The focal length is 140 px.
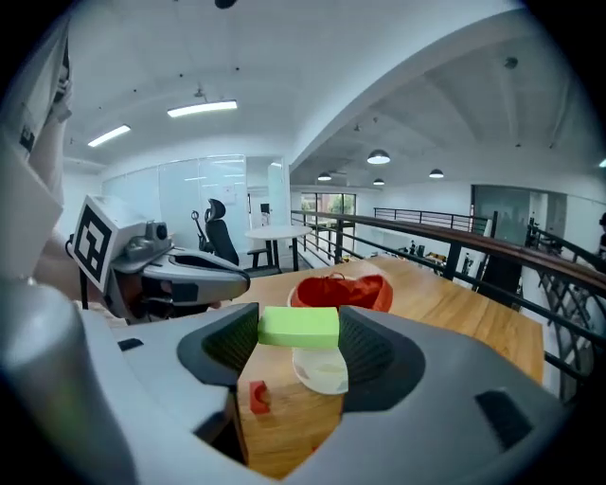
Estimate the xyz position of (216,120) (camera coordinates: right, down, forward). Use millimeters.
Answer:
(-1945, -2750, 2505)

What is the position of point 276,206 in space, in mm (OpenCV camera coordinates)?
(-645, -893, 4040)

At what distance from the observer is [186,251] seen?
161mm

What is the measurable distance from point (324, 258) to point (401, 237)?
6595 mm

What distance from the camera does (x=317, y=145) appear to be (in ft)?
7.188

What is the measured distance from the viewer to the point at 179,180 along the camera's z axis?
2.672m

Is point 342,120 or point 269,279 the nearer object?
point 269,279

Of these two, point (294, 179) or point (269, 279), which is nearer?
point (269, 279)

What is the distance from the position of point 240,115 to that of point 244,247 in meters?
3.274

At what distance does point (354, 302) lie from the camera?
0.261m

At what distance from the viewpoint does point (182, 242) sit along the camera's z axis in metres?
3.025

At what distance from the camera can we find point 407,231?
2.852ft

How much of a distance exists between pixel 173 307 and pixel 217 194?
3.607 meters

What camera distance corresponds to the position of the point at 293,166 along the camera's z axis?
11.291 ft

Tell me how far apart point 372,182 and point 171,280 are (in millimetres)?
7774

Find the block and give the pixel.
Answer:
(299, 326)

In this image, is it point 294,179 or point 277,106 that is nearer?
point 277,106

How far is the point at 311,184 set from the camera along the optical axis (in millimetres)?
6065
